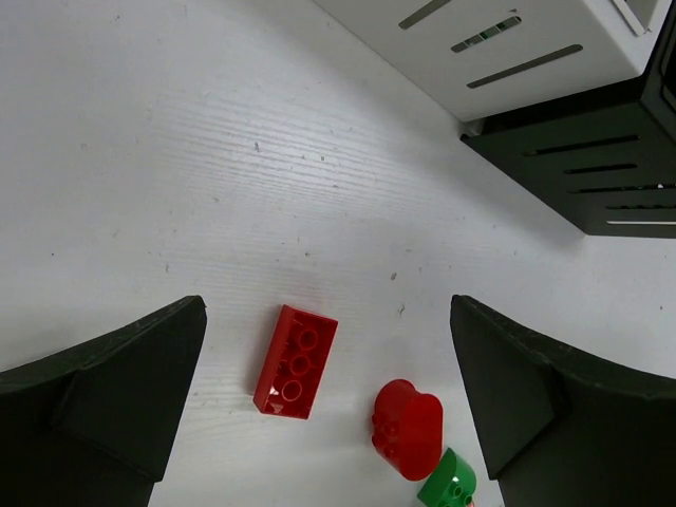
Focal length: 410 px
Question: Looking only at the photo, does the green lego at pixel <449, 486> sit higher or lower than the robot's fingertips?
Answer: In the photo, the green lego at pixel <449, 486> appears lower than the robot's fingertips.

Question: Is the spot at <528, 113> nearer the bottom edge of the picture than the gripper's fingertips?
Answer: No.

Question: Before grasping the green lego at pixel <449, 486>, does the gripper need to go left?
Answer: no

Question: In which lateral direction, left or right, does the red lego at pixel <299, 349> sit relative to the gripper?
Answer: Horizontally, the red lego at pixel <299, 349> is offset from the gripper to the left.

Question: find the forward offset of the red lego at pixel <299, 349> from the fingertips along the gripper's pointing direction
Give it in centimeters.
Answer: Only counting the approach direction, the red lego at pixel <299, 349> is forward of the fingertip plane by 3.4 cm.

